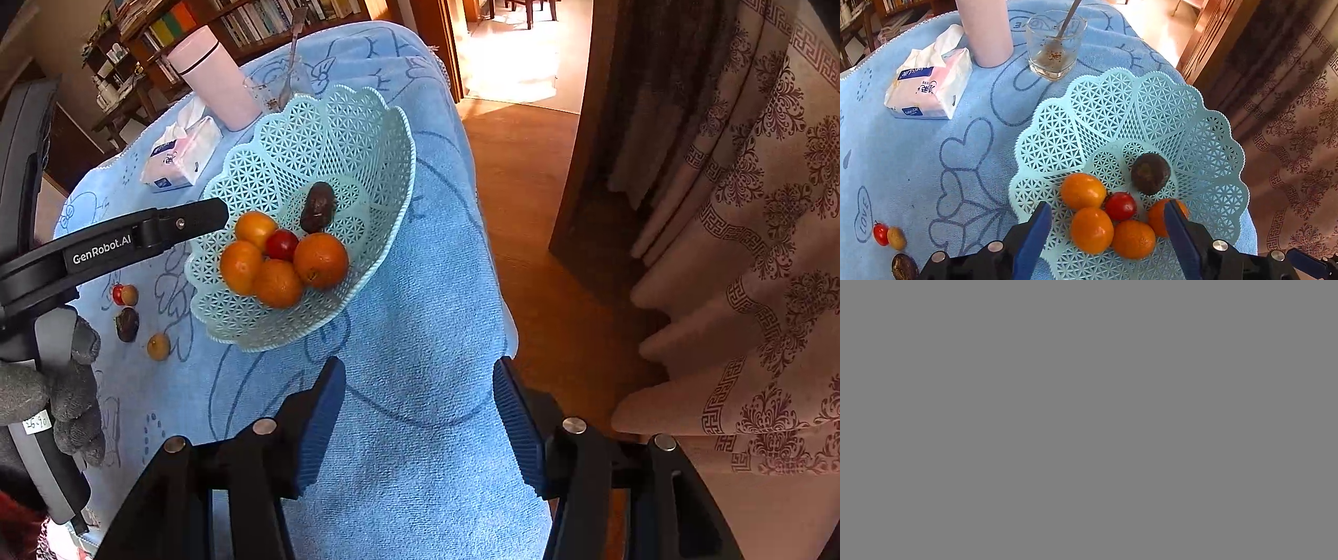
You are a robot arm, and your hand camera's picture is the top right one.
The estimated width of the dark passion fruit located at column 1150, row 173 is 0.037 m.
